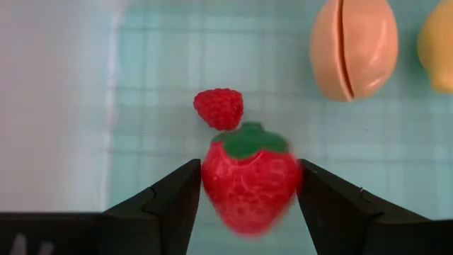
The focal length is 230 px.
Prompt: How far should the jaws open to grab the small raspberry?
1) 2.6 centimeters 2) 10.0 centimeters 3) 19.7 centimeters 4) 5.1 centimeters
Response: 1

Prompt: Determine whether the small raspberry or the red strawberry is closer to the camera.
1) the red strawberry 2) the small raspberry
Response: 1

